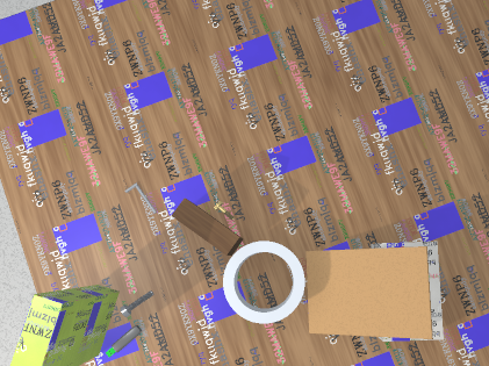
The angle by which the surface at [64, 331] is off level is 90 deg.
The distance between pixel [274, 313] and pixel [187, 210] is 0.17m.
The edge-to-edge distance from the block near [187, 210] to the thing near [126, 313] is 0.10m.
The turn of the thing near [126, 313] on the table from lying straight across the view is 34 deg.
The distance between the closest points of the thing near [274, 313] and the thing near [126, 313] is 0.10m.
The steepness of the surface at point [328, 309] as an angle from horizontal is 30 deg.
